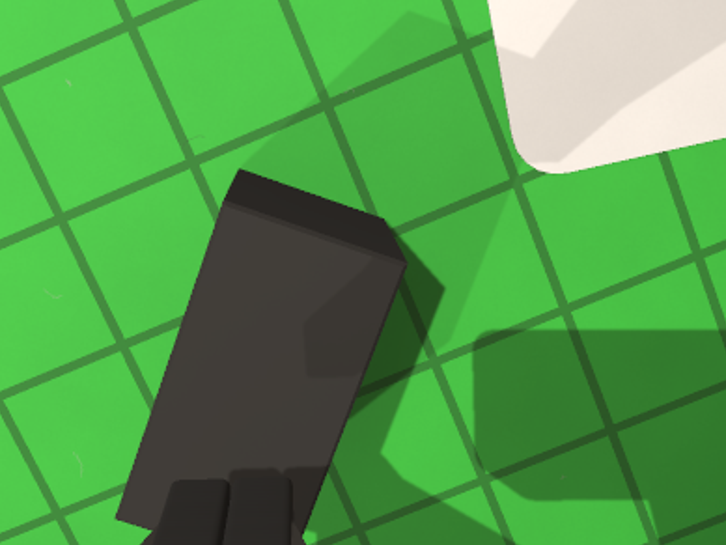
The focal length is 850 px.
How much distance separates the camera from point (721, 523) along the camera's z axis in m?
0.222

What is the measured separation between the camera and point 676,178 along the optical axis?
198 mm

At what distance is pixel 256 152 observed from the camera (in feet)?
0.620

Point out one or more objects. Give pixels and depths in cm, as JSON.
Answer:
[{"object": "box", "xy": [267, 348], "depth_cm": 15.5}]

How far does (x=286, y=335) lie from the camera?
15.4 centimetres

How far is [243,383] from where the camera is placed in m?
0.156

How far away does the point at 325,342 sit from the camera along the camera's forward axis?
0.155 m

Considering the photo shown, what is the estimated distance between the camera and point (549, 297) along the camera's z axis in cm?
20.3

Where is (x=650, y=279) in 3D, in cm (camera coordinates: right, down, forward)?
(6.7, 0.1, 20.4)

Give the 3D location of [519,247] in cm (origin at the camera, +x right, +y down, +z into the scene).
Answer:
(3.6, -0.6, 20.0)

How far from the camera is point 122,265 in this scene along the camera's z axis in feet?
0.634
